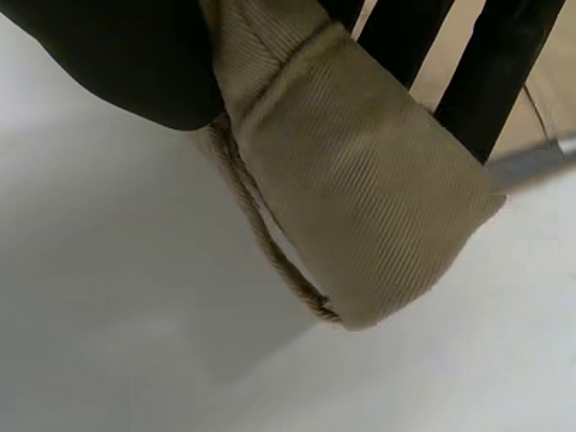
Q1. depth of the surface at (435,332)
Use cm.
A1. about 22.4 centimetres

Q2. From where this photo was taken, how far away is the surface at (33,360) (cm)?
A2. about 16.7 centimetres

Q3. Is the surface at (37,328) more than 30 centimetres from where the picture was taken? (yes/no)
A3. no

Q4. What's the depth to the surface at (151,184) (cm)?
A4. about 19.3 centimetres

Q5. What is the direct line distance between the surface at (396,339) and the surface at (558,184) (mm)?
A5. about 125 millimetres

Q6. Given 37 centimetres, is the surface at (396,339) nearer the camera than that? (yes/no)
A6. yes

